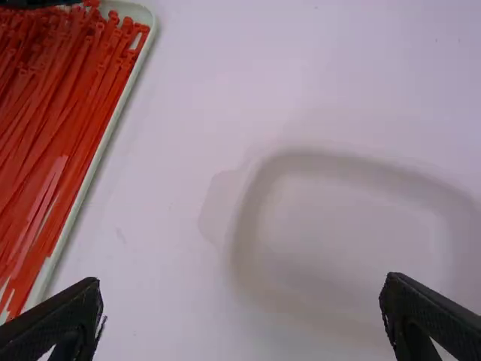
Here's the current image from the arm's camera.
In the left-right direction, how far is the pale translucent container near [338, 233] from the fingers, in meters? right 0.081 m
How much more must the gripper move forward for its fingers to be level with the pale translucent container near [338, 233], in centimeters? 13.8 cm
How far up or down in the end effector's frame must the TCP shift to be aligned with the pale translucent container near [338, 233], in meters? down 0.075 m
